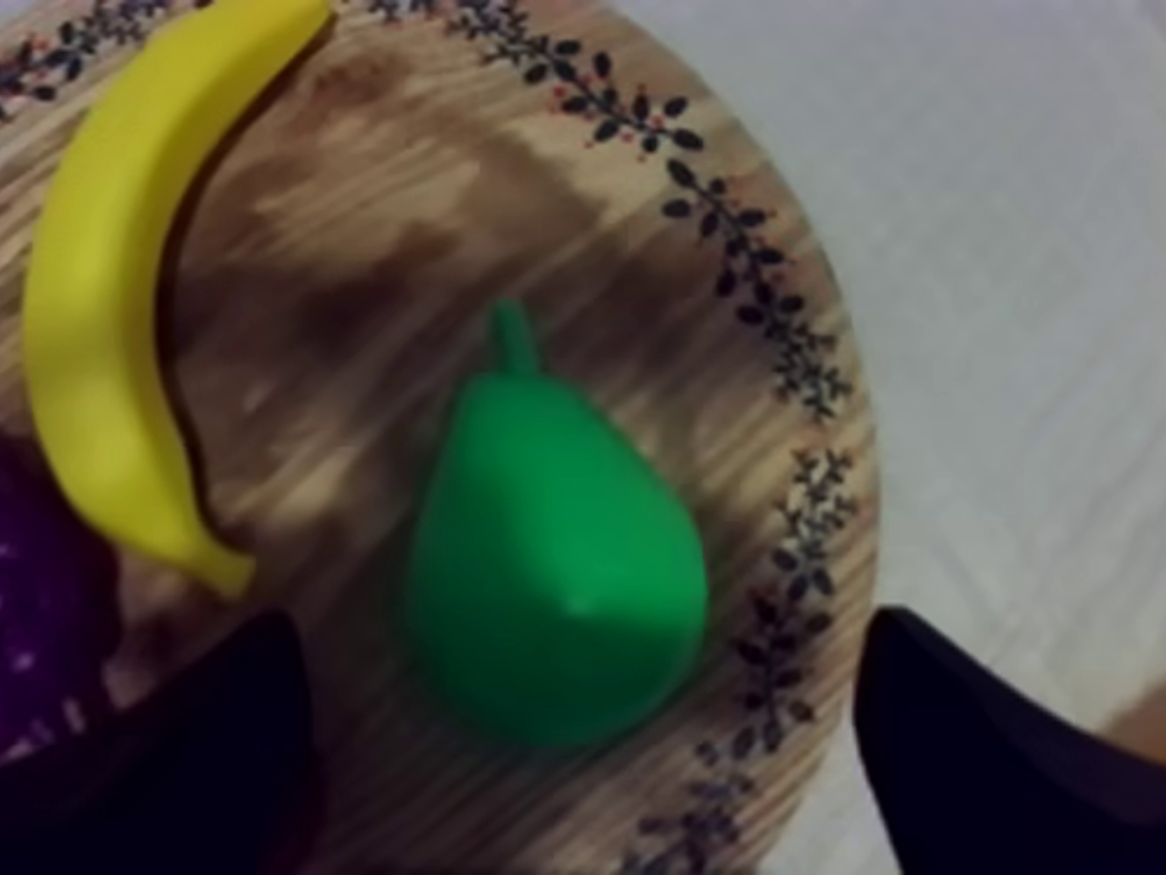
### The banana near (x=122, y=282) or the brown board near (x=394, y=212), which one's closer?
banana

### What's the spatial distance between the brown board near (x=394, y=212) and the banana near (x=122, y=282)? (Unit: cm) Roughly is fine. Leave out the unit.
7

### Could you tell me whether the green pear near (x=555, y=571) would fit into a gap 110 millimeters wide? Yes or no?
Yes.

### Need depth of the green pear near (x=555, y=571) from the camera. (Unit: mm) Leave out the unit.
162

